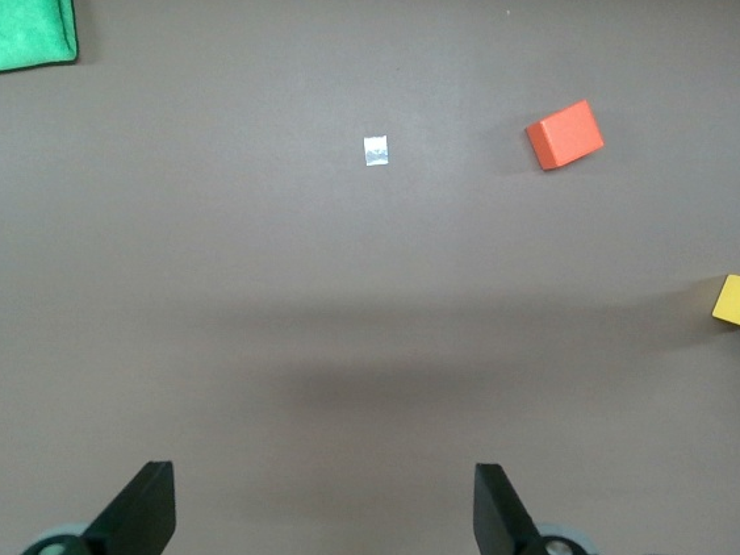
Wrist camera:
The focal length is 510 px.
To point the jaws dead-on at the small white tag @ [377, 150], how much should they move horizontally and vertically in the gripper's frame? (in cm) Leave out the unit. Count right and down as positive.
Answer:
[3, -17]
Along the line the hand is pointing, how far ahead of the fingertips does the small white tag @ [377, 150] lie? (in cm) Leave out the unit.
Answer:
40
